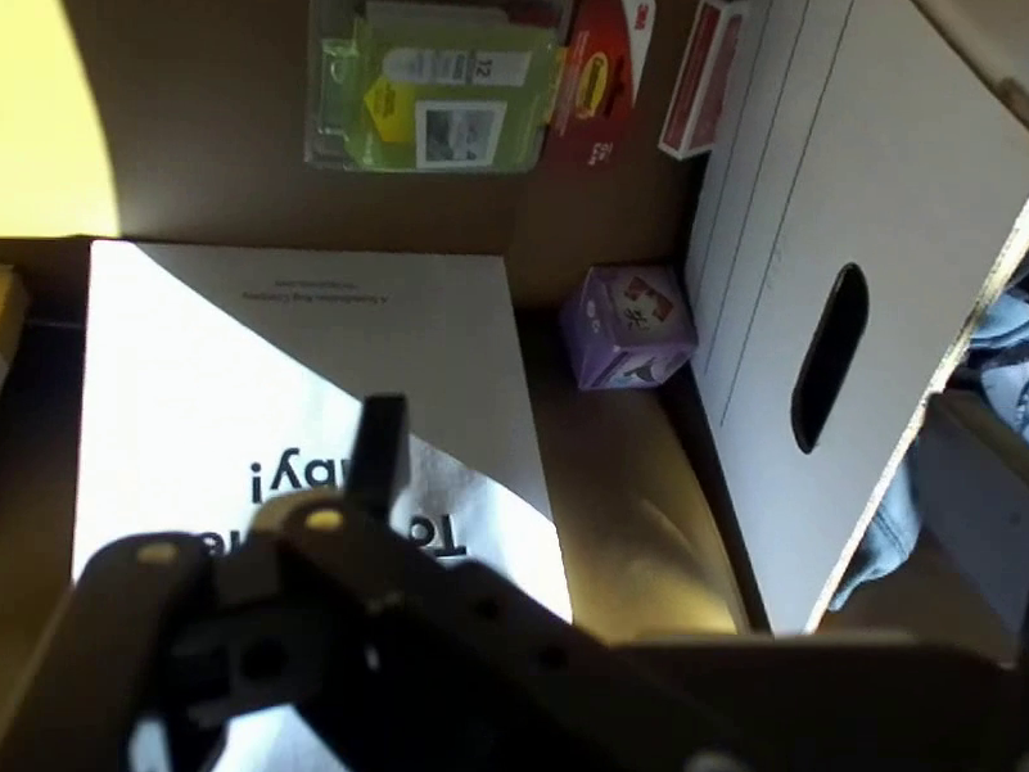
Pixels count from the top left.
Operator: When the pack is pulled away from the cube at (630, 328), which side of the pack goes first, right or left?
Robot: left
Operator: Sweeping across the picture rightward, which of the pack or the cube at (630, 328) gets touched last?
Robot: the cube
